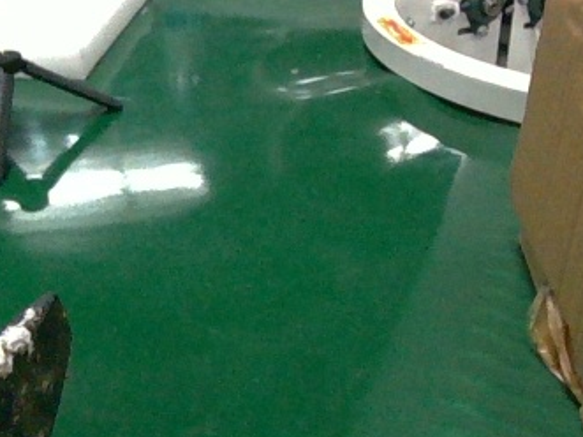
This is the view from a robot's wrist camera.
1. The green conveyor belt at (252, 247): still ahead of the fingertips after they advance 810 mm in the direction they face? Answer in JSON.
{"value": false}
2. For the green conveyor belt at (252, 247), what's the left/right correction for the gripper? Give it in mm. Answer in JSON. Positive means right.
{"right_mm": -46}
